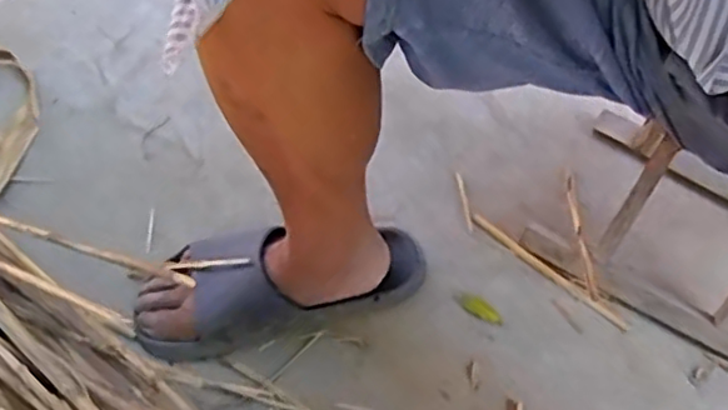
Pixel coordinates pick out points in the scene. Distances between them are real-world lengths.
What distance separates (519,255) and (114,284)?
0.412m

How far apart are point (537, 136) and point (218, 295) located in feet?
1.458

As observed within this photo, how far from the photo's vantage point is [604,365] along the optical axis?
68.4cm

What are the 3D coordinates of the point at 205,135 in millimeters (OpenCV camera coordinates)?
(-176, -77, 787)

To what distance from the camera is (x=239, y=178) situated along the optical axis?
0.764 metres

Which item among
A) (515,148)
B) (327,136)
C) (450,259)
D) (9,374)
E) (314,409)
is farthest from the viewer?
(515,148)

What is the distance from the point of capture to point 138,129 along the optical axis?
0.800m

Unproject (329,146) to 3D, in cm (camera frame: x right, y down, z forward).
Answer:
(-2.3, -3.9, 48.1)

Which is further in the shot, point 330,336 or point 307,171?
point 330,336

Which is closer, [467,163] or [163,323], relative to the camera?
[163,323]

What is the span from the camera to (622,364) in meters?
0.686

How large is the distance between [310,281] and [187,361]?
0.138m

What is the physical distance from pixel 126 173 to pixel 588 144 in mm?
531

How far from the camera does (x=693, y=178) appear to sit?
0.810m

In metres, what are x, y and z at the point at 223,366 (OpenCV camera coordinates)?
(-0.129, 0.149, 0.651)

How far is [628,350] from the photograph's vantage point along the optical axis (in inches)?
27.35

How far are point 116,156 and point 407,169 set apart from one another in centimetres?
31.9

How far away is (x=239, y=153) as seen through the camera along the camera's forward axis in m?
0.778

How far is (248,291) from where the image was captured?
63.1 centimetres

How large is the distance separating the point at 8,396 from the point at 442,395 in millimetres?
359

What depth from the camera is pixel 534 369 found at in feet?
2.201

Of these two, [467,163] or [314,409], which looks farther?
[467,163]

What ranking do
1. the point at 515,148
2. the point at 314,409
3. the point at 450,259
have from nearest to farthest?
the point at 314,409, the point at 450,259, the point at 515,148
